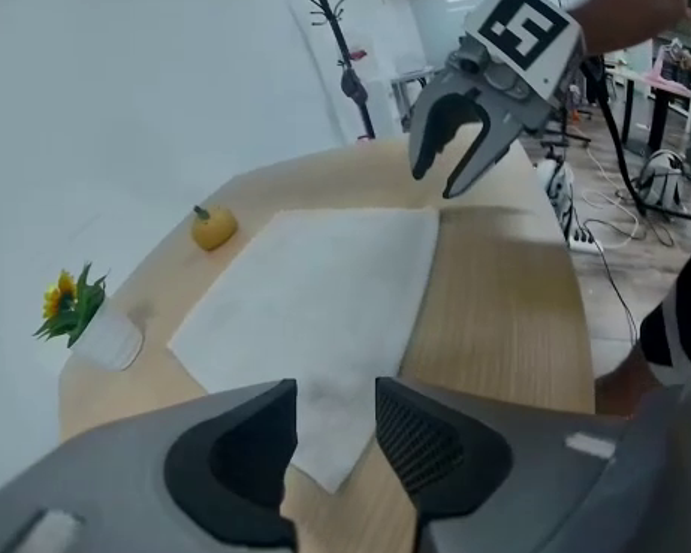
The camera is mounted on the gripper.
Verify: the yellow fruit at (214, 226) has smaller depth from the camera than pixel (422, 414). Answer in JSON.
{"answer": false}

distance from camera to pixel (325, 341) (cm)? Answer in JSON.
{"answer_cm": 19.7}

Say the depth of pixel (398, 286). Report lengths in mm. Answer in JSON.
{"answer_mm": 212}

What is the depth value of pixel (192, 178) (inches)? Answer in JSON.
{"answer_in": 27.3}

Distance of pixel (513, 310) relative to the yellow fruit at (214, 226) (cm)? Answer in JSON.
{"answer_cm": 46.4}

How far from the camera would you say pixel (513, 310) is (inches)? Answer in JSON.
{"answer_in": 6.2}

